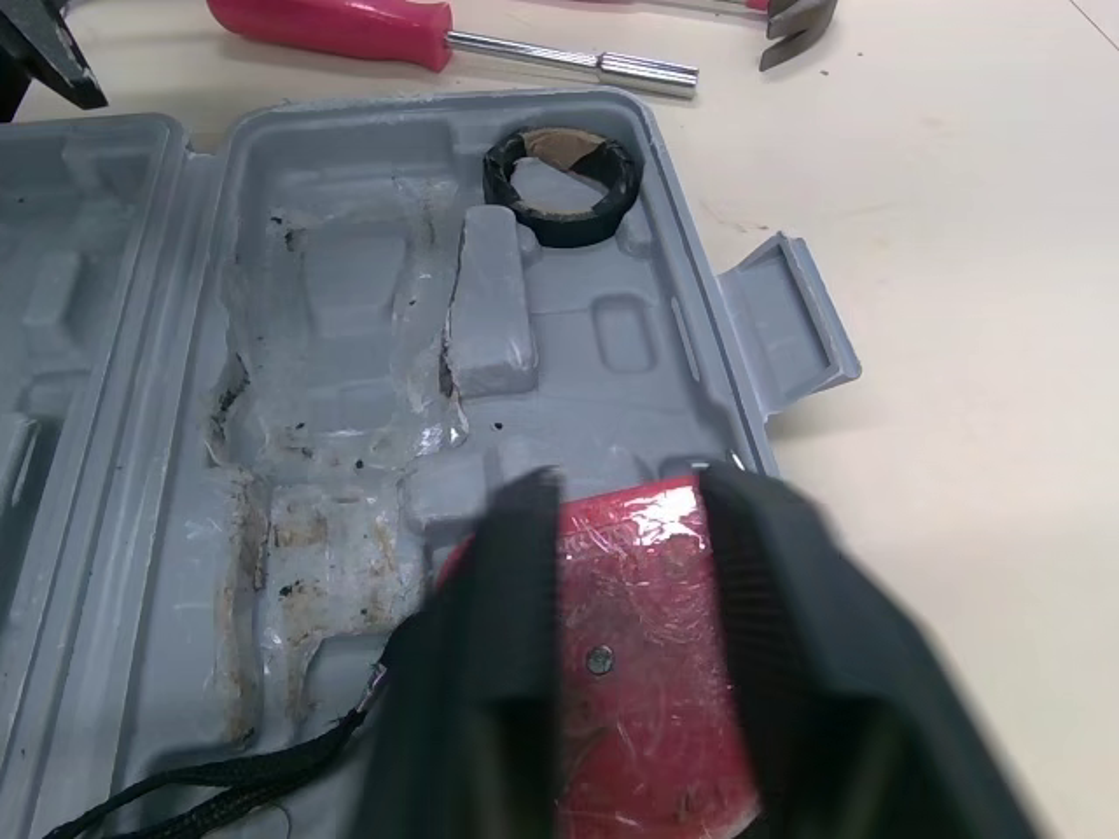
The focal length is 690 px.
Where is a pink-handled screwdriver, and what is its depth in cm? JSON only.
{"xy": [378, 30], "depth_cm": 24.8}
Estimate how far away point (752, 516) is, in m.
0.077
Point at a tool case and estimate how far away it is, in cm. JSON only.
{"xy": [285, 350], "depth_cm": 17.9}
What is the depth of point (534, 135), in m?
0.206
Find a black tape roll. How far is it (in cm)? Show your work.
Pixel: (581, 152)
Endpoints: (485, 187), (639, 187)
Size in the image = 639 - 485 = 154 px
Actual size ≈ 4.4 cm
Depth = focal length × actual size / size in the image = 690 × 4.4 / 154 = 19.7 cm
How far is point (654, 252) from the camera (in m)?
0.188
